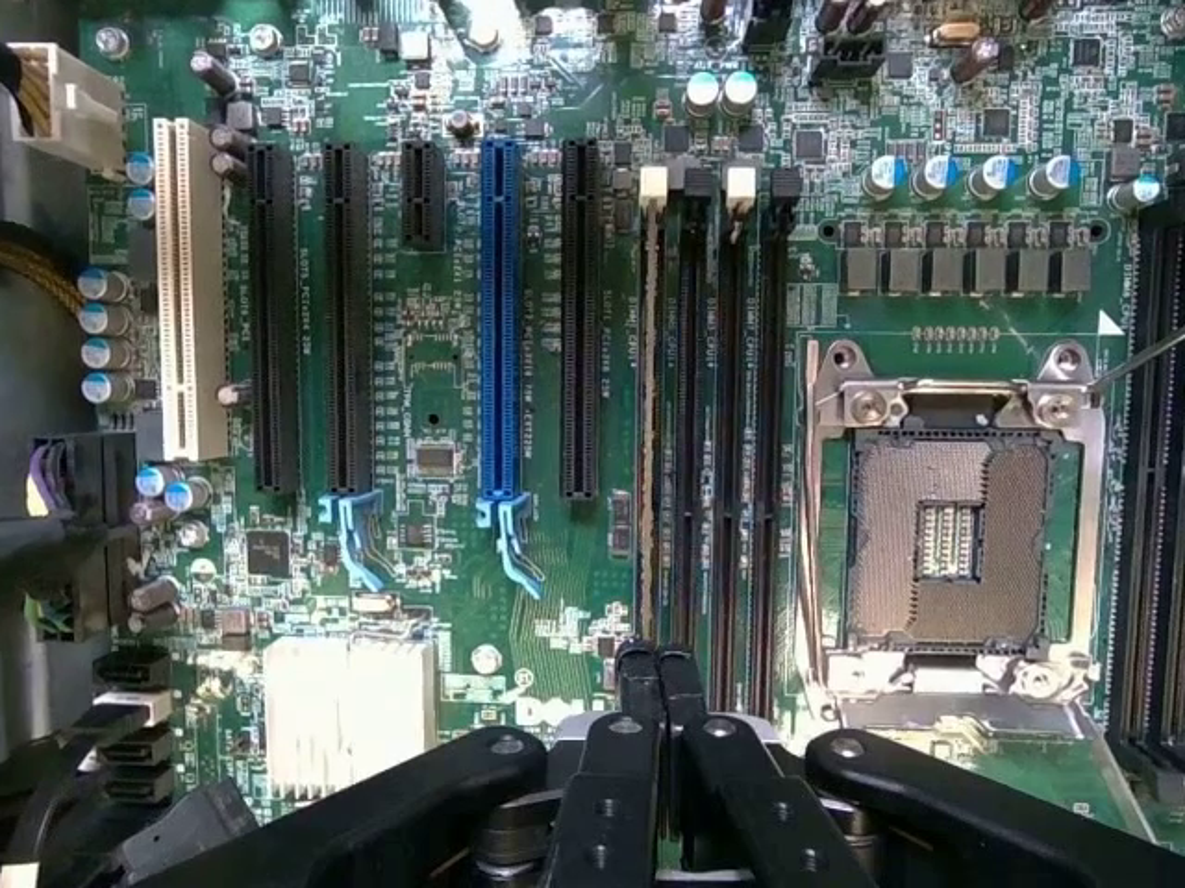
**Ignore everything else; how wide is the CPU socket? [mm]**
76 mm.

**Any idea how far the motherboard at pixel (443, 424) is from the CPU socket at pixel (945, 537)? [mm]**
135 mm.

